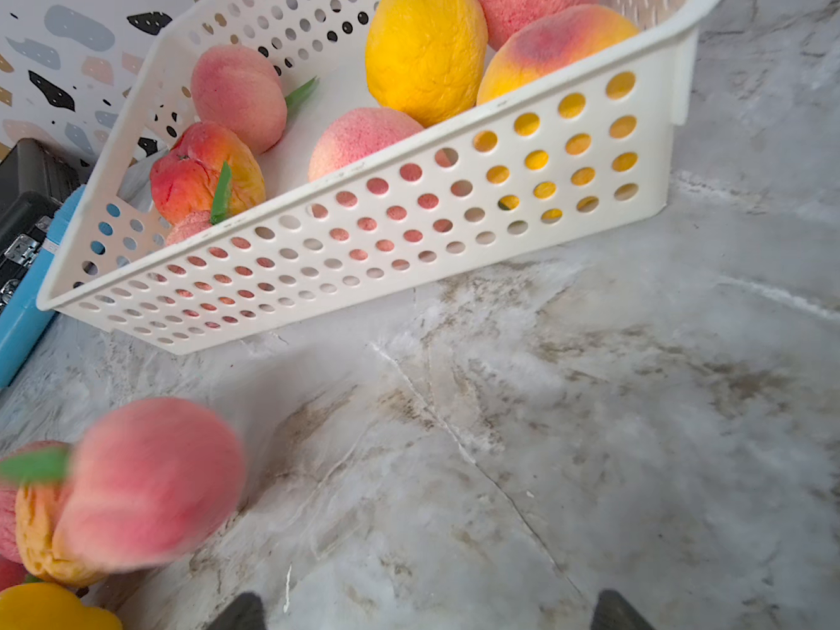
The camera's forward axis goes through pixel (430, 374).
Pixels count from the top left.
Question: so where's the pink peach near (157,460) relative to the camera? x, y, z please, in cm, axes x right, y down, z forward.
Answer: (-11.2, 3.4, 17.6)

